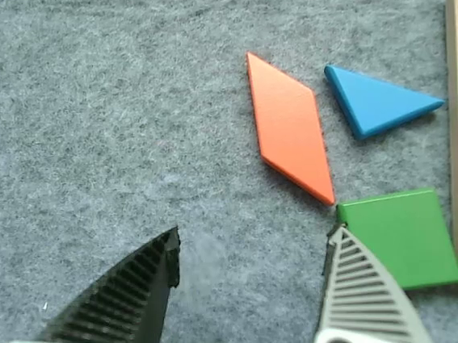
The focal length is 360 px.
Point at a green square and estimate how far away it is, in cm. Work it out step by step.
Location: (405, 237)
Opposite edges: (389, 195), (406, 289)
Span in the image = √((406 - 389)² + (289 - 195)²) = 96 px
True span ≈ 3.4 cm
Distance = focal length · true span / span in the image = 360 · 3.4 / 96 = 12.8 cm
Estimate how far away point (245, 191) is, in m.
0.156
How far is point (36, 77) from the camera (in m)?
0.188
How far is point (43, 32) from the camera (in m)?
0.193
